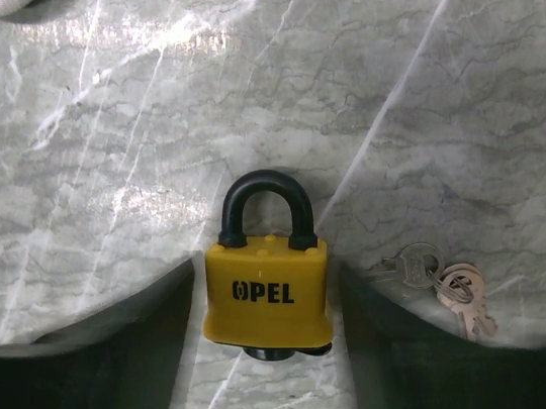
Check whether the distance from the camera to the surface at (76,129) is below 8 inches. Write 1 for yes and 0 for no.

1

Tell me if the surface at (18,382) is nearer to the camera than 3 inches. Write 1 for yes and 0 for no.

1

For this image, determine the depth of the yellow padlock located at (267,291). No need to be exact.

5 inches.

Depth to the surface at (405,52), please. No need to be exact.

5 inches.

